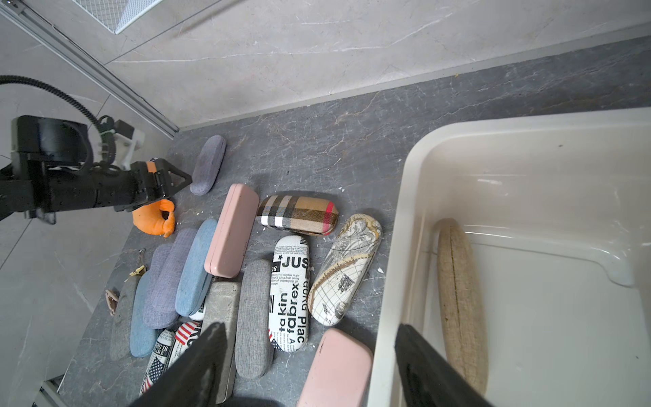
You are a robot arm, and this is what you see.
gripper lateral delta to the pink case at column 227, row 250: 6.1 in to the left
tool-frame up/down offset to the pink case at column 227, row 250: 6.3 in down
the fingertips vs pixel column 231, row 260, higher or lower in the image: lower
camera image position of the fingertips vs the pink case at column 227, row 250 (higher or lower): lower
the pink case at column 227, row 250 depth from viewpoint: 15.8 in
